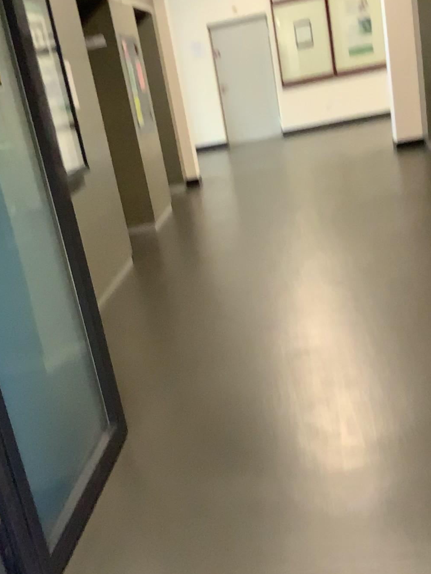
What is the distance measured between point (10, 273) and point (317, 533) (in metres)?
1.21

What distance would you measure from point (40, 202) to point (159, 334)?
1637mm

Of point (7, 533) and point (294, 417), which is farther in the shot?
point (294, 417)

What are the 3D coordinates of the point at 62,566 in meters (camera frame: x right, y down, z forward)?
(-0.46, 0.85, 2.07)

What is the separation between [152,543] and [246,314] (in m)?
1.95

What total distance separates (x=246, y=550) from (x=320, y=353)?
4.50 ft

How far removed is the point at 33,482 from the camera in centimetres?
207

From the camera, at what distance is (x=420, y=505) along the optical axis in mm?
2078

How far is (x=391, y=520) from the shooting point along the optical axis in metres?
2.03

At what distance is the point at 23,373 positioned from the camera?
2084 mm

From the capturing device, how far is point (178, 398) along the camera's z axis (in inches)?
121

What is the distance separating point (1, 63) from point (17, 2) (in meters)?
0.24

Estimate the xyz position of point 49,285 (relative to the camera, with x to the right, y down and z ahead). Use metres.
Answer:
(-0.57, 0.00, 2.38)

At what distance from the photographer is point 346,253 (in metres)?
4.71

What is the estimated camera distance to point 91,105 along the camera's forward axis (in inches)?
194

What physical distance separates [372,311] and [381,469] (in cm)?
144

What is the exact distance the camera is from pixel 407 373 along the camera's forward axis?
2.90 metres

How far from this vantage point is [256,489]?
231cm

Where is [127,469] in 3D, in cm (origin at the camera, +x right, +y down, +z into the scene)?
(-33, 69, 256)
